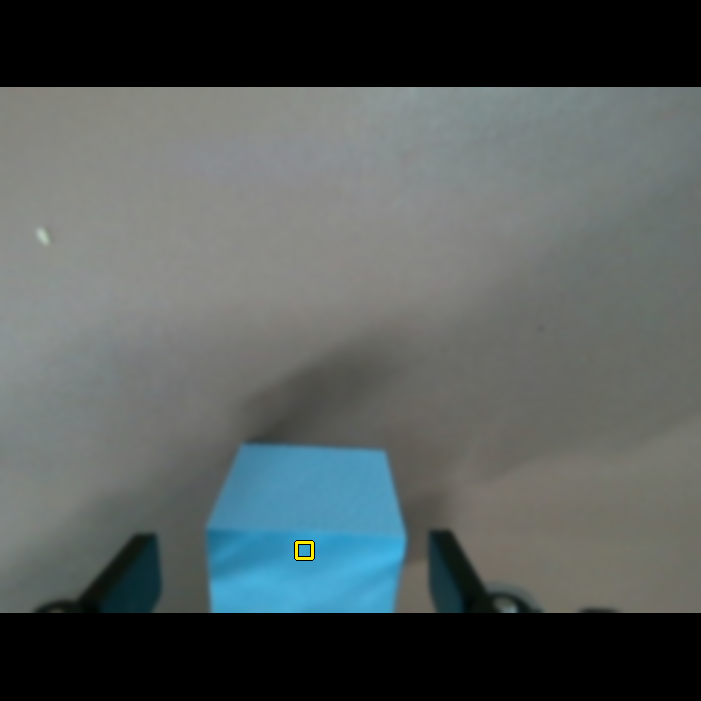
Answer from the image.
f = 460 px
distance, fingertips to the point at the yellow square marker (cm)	3
